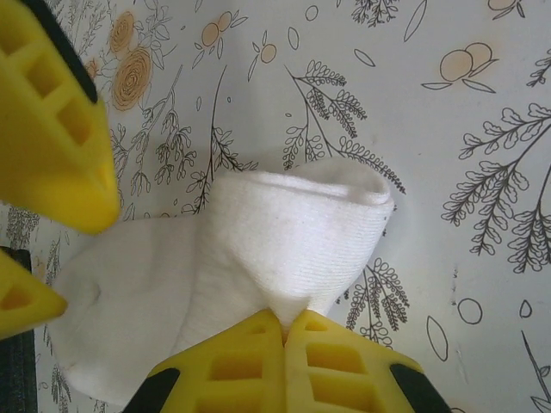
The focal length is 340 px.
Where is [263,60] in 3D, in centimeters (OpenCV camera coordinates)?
(-0.6, -6.2, 14.0)

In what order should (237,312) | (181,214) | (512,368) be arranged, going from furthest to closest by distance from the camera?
1. (181,214)
2. (237,312)
3. (512,368)

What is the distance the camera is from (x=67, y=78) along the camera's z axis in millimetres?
86

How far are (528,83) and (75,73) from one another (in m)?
0.121

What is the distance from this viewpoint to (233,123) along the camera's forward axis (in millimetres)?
144

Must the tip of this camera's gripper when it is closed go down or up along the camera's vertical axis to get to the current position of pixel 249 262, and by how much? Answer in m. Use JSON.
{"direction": "up", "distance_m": 0.018}

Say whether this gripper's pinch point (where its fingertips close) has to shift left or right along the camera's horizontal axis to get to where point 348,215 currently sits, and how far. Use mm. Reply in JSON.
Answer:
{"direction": "right", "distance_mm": 17}

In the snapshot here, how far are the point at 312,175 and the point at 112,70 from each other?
0.173m

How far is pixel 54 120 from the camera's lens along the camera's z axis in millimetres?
82

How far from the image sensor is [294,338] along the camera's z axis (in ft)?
0.244

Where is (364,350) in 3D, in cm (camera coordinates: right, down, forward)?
(1.8, 3.0, 6.9)

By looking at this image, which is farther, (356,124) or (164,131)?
(164,131)

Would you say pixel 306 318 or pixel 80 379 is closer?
pixel 306 318

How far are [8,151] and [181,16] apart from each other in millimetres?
130

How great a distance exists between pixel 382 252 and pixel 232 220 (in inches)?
1.81

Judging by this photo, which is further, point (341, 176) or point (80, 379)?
point (80, 379)

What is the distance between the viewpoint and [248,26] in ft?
0.488

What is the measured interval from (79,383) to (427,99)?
0.642ft

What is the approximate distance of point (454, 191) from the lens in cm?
9.3

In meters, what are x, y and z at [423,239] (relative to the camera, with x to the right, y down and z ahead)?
(0.041, 0.009, 0.095)

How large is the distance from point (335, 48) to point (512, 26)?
5.4 cm

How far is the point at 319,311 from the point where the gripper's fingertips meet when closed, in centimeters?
1.2

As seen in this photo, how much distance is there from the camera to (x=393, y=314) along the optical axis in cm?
9.7

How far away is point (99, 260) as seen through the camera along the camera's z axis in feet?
0.559

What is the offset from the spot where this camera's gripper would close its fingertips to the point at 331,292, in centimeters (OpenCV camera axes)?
(1.4, -1.0, 0.3)

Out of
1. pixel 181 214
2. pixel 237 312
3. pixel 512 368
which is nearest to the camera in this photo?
pixel 512 368

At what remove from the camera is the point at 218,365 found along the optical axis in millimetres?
71
